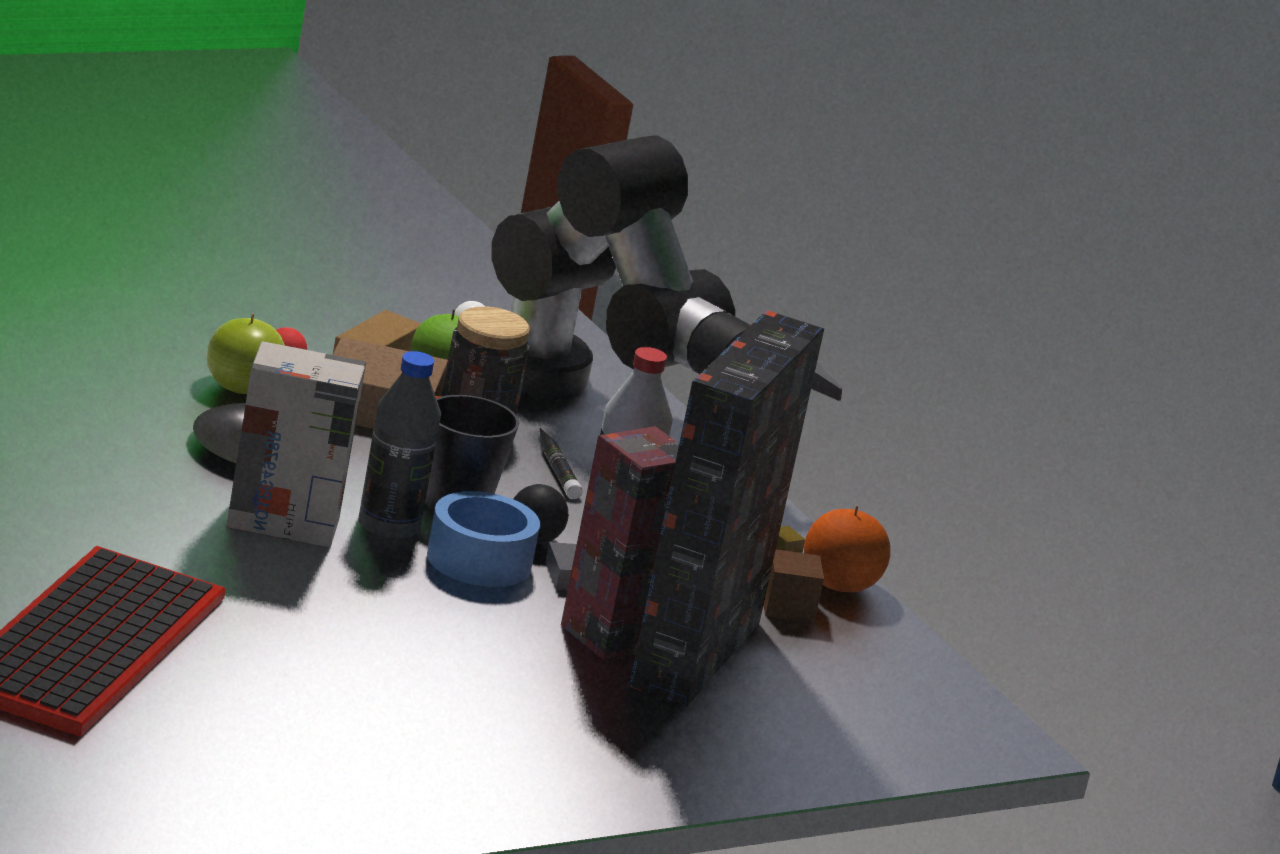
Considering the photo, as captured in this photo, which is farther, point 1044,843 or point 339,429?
point 1044,843

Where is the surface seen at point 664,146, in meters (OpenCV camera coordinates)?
(0.024, -0.281, 4.283)

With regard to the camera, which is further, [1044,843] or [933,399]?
[933,399]

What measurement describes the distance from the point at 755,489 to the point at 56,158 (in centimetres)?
120.8

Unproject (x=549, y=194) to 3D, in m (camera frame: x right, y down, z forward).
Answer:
(-0.130, -0.334, 6.160)

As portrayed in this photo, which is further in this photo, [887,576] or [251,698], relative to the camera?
[887,576]

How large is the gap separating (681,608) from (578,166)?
0.62m

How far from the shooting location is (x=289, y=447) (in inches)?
155.74

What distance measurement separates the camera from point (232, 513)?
3988 millimetres

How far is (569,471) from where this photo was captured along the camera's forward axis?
13.779 feet

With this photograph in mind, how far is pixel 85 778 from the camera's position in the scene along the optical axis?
3.54 metres

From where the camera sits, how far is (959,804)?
3.81 metres

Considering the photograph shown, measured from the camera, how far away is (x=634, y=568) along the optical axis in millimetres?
3865

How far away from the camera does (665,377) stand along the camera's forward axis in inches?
251.80

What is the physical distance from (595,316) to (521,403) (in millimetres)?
2198

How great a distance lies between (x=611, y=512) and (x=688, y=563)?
0.10m

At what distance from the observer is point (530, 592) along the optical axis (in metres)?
3.99

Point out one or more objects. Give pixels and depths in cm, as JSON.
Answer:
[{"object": "box", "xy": [725, 506], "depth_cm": 376.0}, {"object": "bottle", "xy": [401, 452], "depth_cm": 400.0}]
